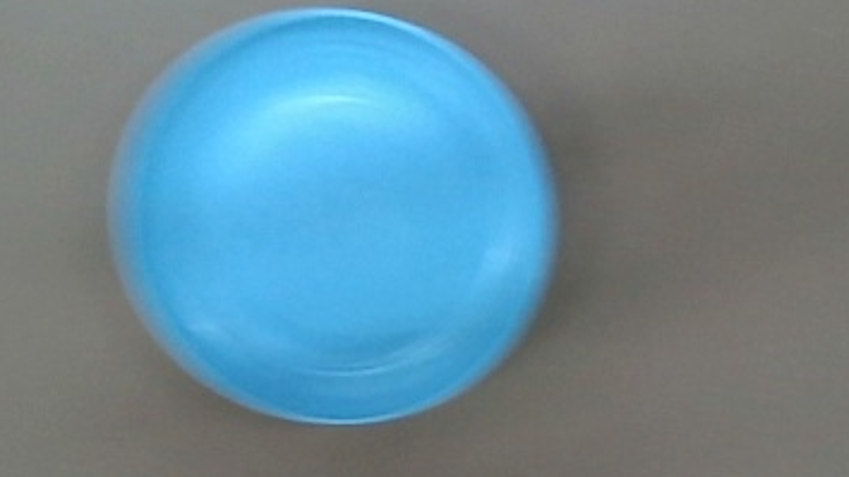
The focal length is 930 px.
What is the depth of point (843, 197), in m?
0.469
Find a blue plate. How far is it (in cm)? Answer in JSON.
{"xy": [336, 212], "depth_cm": 44.7}
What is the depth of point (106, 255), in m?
0.450
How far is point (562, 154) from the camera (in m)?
0.451
